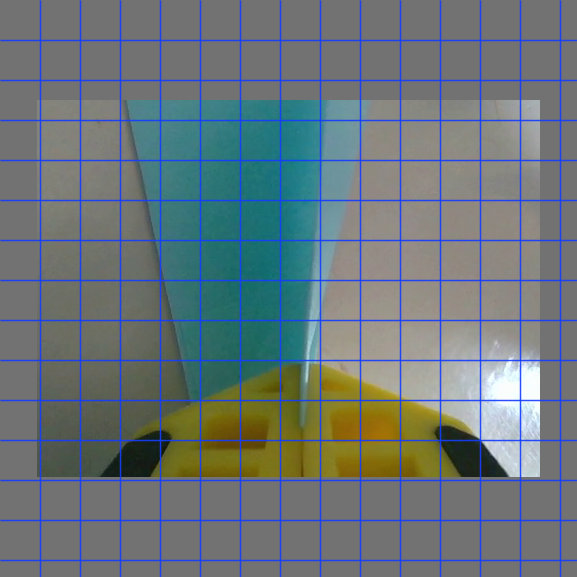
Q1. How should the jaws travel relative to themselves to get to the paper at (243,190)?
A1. left 1.5 centimetres / up 3.5 centimetres / forward 3.2 centimetres

